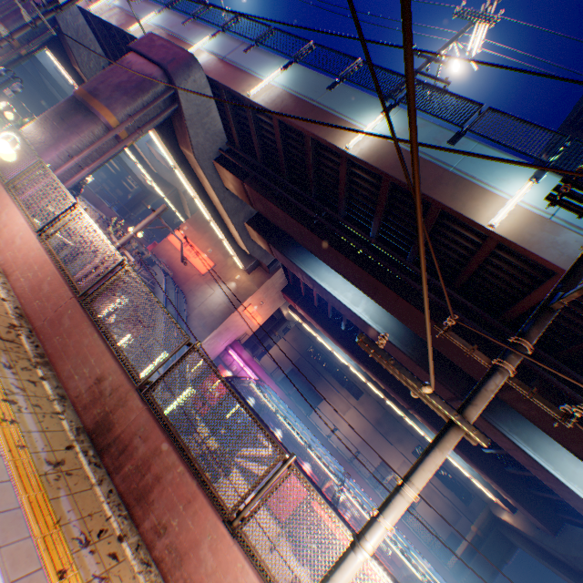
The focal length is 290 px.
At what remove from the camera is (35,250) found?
22.2 feet

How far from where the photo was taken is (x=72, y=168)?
11.9m

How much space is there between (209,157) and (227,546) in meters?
15.8

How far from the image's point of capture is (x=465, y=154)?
3.16 m

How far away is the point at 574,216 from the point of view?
7.38 m

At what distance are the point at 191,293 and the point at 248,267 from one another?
20.3 feet

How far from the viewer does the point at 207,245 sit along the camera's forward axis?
2991 centimetres

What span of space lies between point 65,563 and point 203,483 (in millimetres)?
1607

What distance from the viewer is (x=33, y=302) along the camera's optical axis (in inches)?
243

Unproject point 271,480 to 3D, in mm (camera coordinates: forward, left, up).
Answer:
(4242, 285, -2751)

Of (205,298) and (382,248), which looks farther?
(205,298)

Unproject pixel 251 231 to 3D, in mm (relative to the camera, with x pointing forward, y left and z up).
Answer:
(20844, 2833, 4266)

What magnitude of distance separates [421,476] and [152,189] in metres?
59.6

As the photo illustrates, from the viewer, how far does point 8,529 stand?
9.78 ft

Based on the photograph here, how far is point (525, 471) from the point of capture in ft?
62.9

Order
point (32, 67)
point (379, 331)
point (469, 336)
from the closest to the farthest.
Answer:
1. point (469, 336)
2. point (379, 331)
3. point (32, 67)

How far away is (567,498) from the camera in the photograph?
13109 mm

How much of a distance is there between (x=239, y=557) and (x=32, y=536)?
2.37 m

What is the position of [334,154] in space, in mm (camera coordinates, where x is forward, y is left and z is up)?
(10727, -1592, 5045)

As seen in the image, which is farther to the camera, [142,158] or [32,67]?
[32,67]

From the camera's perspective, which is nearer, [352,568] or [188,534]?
[352,568]

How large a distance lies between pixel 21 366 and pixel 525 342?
7589mm

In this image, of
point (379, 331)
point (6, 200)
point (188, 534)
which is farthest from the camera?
point (379, 331)
